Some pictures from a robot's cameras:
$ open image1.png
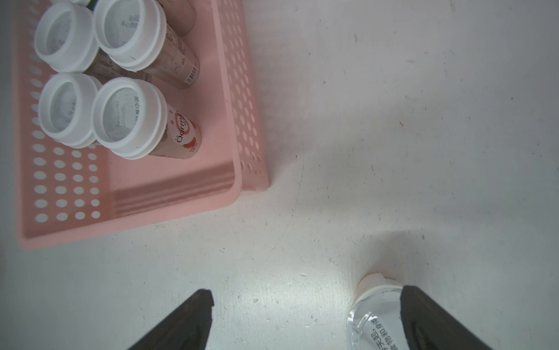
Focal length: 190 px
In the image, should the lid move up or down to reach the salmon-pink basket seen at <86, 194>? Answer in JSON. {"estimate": "down"}
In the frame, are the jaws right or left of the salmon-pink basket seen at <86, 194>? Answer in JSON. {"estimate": "right"}
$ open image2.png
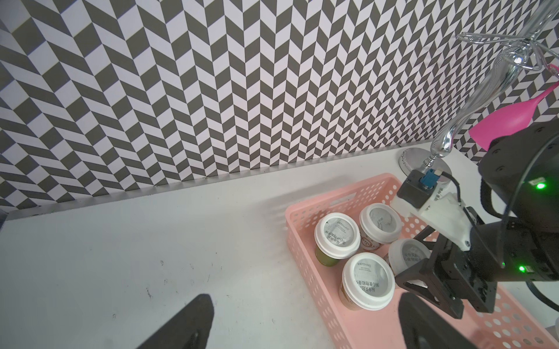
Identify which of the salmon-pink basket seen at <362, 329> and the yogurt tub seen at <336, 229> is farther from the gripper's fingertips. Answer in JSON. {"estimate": "salmon-pink basket"}
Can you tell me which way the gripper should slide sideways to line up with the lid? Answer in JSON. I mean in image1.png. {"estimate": "left"}
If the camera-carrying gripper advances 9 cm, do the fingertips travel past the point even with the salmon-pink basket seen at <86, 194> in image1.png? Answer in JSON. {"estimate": false}
